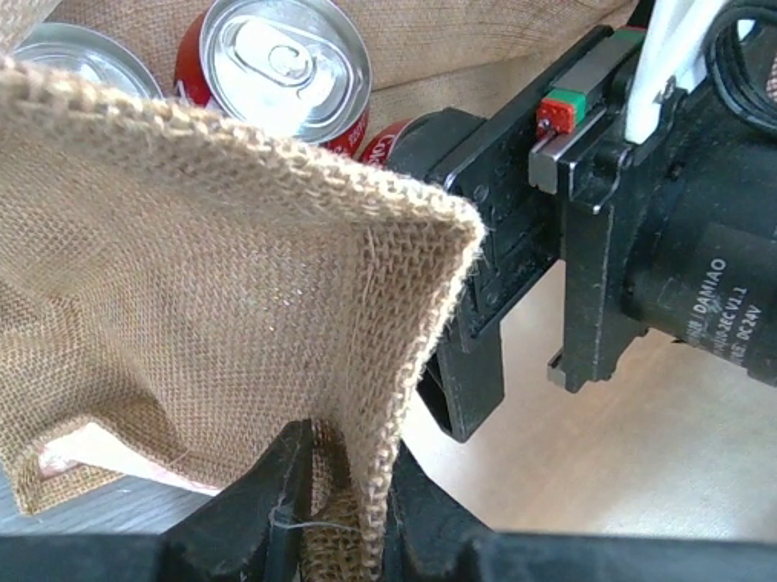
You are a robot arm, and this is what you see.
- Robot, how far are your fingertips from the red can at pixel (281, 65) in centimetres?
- around 11.6 cm
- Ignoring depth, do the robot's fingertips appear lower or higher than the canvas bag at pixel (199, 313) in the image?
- lower
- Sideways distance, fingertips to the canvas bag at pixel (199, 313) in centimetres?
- 3.4 cm left
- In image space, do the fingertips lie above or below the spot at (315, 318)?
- below
